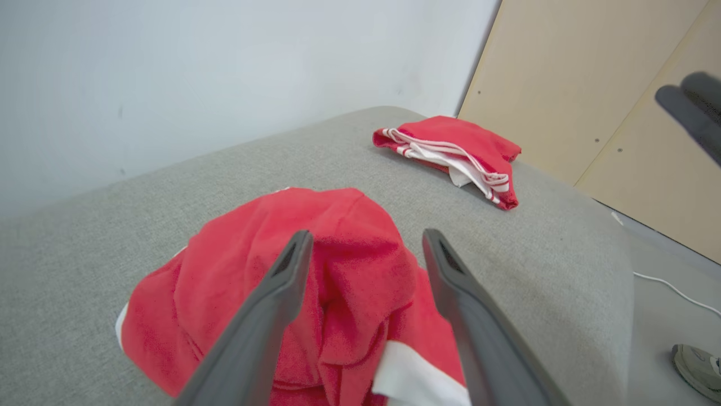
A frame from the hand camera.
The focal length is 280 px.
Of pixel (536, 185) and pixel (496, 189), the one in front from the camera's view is pixel (496, 189).
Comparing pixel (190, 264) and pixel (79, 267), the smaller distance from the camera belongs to pixel (190, 264).
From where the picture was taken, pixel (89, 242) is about 217 mm away.
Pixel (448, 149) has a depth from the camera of 324 mm.
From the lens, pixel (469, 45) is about 1100 mm away.
